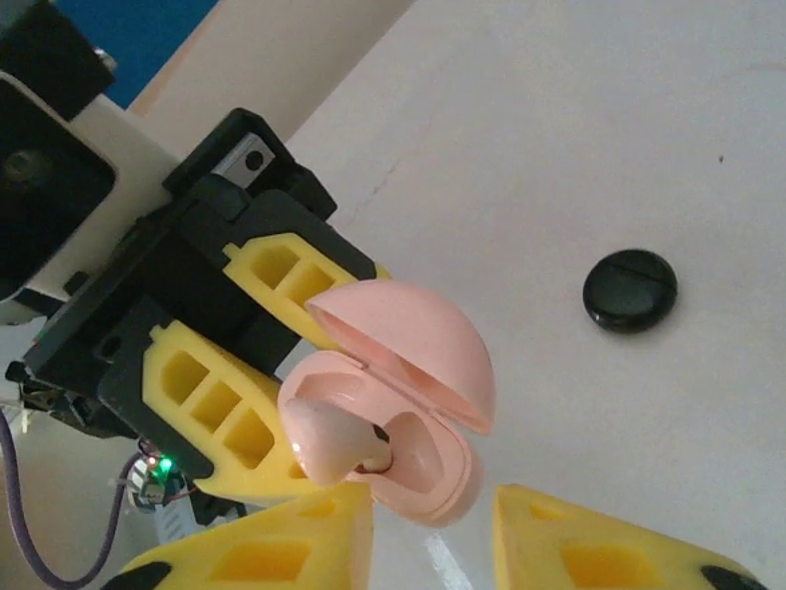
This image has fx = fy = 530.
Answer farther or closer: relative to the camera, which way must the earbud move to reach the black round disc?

farther

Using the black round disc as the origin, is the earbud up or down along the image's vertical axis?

down

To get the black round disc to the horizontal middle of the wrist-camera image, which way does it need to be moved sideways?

left

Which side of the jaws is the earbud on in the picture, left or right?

left

